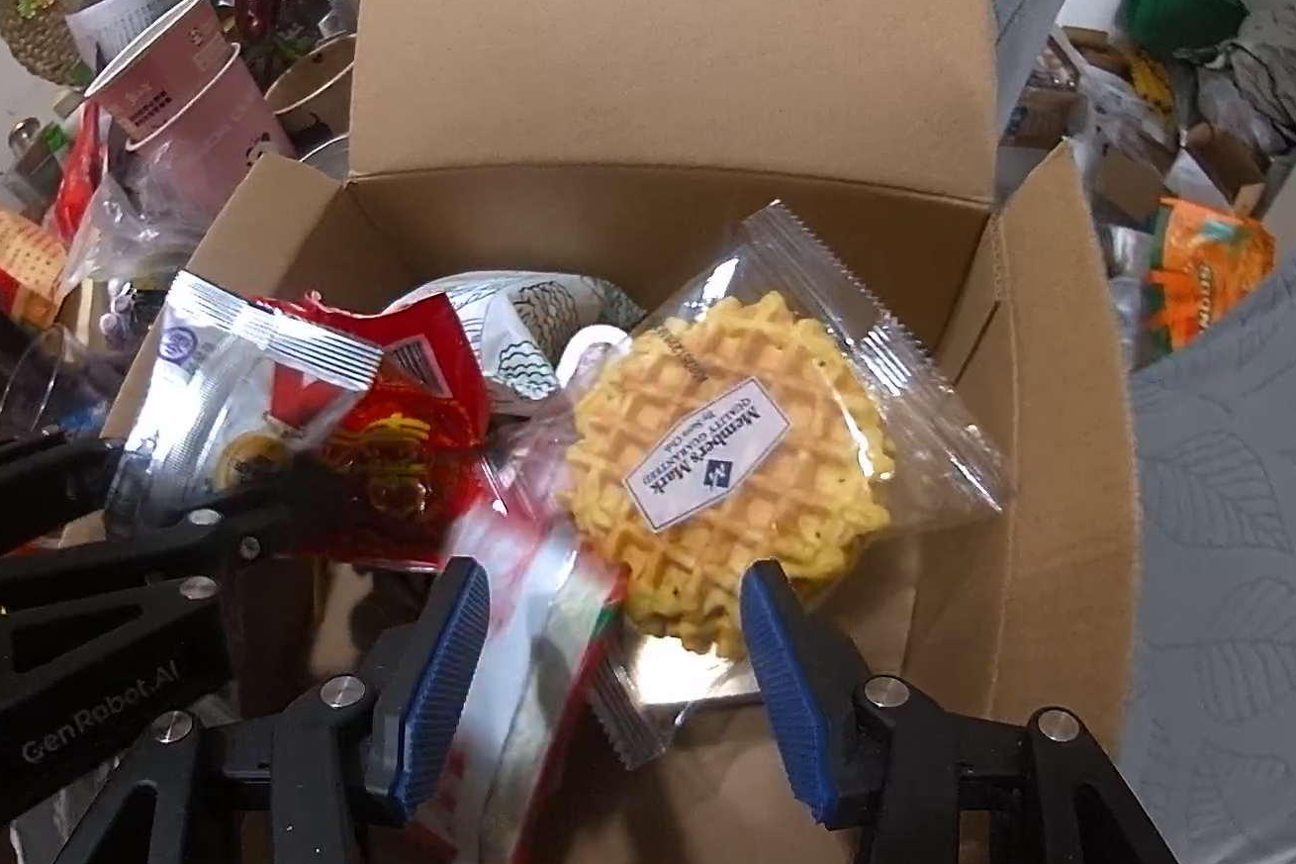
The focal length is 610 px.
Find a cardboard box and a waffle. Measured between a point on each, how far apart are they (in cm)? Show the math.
Cardboard box: at (657, 0), depth: about 15.6 cm
Waffle: at (805, 510), depth: about 13.0 cm
Offset in the image plane: about 15.1 cm
Depth offset = 15.6 - 13.0 = 2.6 cm
Total distance = sqrt(offset in the image plane^2 + depth offset^2) = sqrt(15.1^2 + 2.6^2) = 15.3 cm
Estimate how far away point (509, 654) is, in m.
0.150
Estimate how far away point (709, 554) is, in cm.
13.6
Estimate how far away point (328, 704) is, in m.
0.070
